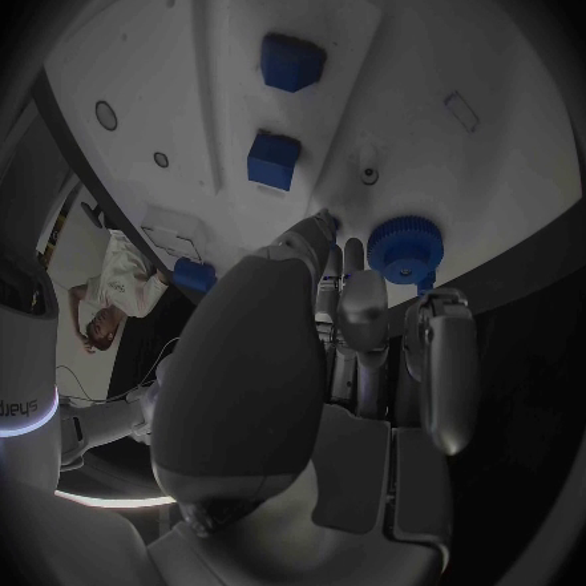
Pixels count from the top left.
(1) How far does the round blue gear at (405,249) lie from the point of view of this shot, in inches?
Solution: Somewhere near 4.3 inches.
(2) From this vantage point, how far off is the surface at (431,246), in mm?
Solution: I'd say 104 millimetres.
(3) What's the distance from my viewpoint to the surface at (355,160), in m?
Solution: 0.086 metres or so.
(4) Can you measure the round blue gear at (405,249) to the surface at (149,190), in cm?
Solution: Around 22.5 centimetres, point to point.
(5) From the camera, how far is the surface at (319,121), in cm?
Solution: Its depth is about 6.7 centimetres.
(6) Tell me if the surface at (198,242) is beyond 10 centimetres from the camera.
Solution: yes
